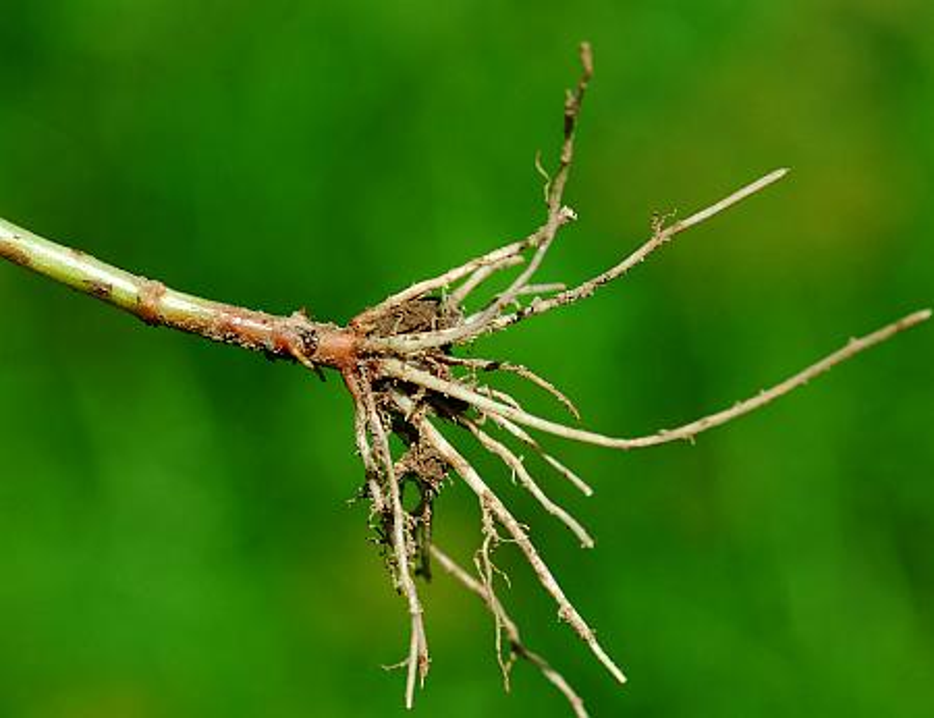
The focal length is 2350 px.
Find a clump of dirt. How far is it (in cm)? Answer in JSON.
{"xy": [414, 318], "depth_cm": 21.8}
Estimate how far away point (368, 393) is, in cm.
21.4
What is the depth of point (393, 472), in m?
0.215
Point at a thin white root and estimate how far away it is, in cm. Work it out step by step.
Pixel: (665, 434)
Endpoints: (382, 372), (926, 318)
Span in the image = √((926 - 382)² + (372 - 318)²) = 547 px
Actual span ≈ 5.0 cm
Distance = focal length × actual span / span in the image = 2350 × 5.0 / 547 = 21.5 cm
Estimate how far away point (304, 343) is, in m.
0.211
